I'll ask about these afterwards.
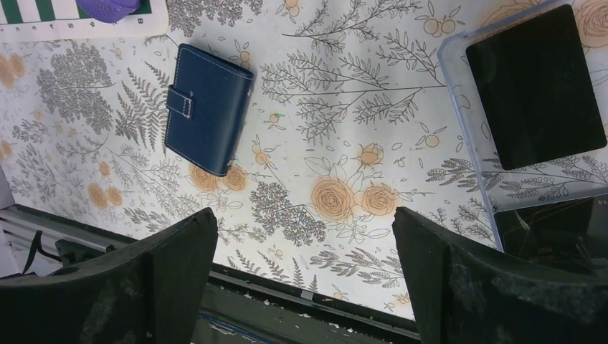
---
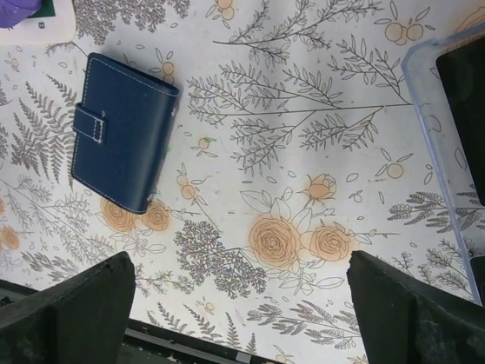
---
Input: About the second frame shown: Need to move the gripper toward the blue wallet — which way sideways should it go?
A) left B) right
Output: A) left
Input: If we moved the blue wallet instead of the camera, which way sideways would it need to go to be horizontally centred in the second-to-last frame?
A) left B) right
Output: B) right
